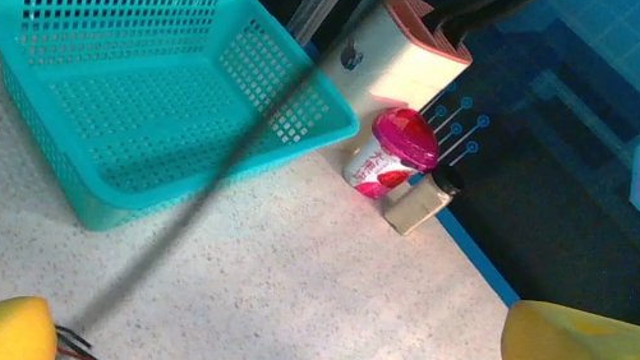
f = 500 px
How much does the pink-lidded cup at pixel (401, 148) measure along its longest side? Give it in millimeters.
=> 131 millimeters
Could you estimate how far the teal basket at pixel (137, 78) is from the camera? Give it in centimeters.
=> 59.8 centimeters
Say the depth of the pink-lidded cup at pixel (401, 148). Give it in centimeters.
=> 61.0 centimeters
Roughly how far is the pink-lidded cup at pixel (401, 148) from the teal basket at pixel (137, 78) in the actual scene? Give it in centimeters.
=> 33.2 centimeters
